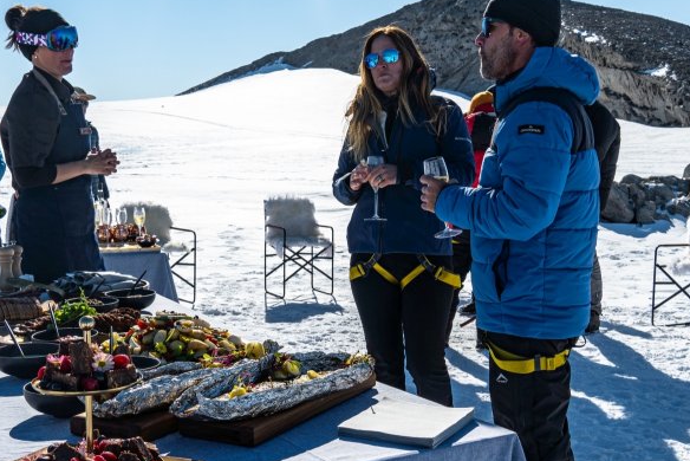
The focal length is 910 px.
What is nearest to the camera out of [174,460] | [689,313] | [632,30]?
[174,460]

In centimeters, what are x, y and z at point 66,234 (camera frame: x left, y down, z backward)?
(126, 2, -414)

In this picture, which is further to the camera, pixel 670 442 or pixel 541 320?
pixel 670 442

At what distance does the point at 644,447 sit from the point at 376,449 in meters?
3.34

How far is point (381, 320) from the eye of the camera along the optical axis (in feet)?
12.3

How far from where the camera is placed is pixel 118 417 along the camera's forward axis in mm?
2091

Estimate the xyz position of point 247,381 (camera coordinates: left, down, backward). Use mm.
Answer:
(247, 382, -2294)

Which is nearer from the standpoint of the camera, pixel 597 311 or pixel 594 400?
pixel 594 400

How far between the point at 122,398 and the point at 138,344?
1.93ft

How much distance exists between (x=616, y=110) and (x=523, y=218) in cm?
4744

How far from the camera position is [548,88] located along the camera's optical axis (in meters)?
2.81

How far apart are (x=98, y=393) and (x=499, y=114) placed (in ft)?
5.15

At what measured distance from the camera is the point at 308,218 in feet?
30.9

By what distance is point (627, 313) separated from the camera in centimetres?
861

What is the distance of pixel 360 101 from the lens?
12.7 feet

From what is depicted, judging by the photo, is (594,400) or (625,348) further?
(625,348)

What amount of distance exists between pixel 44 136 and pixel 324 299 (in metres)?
5.56

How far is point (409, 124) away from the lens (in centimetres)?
379

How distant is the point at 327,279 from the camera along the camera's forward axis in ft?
34.8

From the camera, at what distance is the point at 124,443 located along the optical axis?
1.82m

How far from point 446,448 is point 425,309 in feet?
5.40

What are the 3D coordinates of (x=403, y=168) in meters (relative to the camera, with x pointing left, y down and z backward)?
(-0.24, -0.26, -3.78)

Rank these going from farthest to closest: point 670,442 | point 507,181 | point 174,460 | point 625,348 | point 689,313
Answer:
point 689,313, point 625,348, point 670,442, point 507,181, point 174,460
